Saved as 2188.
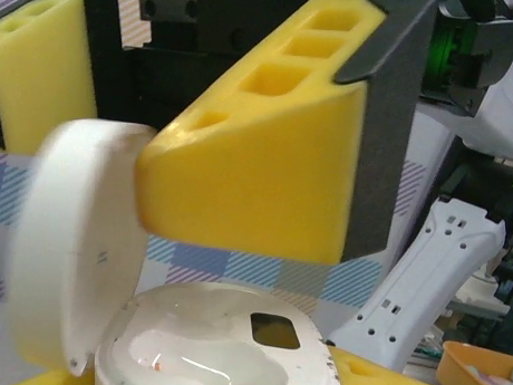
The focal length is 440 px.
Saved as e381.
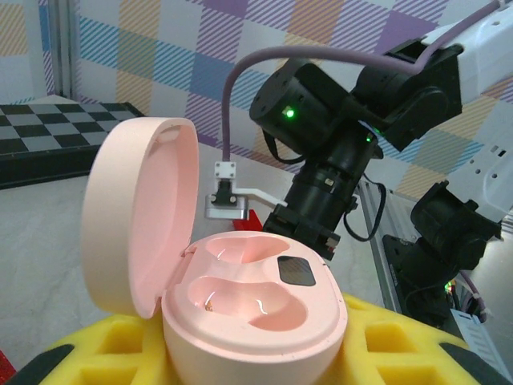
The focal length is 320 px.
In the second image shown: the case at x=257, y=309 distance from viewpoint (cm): 6.4
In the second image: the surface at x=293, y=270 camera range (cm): 7.5
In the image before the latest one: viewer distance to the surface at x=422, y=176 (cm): 74.3
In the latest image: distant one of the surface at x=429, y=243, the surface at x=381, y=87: surface at x=429, y=243
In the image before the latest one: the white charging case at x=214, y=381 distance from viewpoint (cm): 5.8
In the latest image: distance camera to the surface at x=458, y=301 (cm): 46.2
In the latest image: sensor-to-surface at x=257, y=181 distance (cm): 60.1
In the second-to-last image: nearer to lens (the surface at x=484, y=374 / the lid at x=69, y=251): lid at x=69, y=251
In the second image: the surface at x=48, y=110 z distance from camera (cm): 53.1
